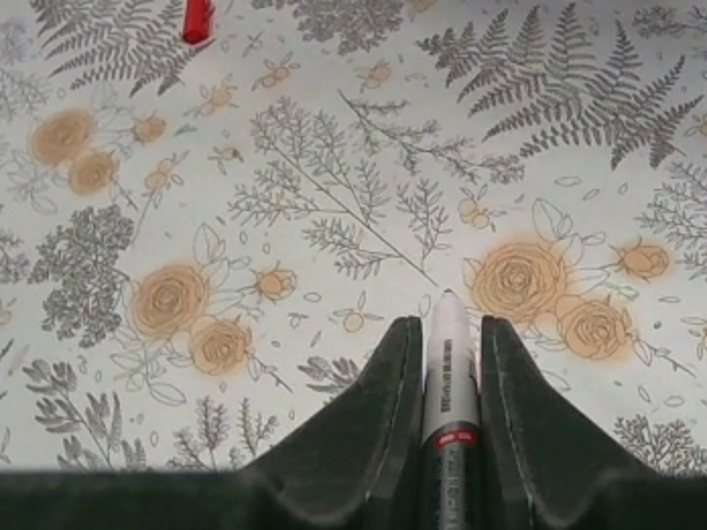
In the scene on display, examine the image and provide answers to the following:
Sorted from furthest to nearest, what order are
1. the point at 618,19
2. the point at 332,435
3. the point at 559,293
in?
the point at 618,19, the point at 559,293, the point at 332,435

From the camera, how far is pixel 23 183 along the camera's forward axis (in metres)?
0.478

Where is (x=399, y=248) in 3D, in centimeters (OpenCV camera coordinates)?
(2.2, -0.8, 38.0)

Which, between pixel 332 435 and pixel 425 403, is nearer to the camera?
pixel 332 435

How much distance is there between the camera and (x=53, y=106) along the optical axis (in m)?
0.504

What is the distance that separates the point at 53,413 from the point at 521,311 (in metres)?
0.222

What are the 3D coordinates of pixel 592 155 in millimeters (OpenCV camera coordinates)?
(115, -53, 373)

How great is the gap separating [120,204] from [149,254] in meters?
0.041

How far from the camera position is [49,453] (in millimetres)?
385

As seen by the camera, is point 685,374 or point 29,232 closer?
point 685,374

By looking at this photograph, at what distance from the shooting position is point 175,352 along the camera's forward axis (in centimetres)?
39.1

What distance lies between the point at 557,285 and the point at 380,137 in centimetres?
12.9

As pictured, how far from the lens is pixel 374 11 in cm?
46.6

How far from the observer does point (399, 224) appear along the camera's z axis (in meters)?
0.388

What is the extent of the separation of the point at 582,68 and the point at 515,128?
50mm

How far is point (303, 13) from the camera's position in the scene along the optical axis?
1.582ft

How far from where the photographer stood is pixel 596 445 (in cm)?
8.6

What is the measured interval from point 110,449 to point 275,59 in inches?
9.07

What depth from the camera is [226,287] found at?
1.314 feet

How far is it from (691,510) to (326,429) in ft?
0.205

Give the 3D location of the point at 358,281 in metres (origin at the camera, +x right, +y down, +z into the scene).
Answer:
(0.003, 0.007, 0.379)

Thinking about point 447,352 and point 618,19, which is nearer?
point 447,352

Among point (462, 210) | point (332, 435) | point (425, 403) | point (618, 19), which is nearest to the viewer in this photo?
point (332, 435)
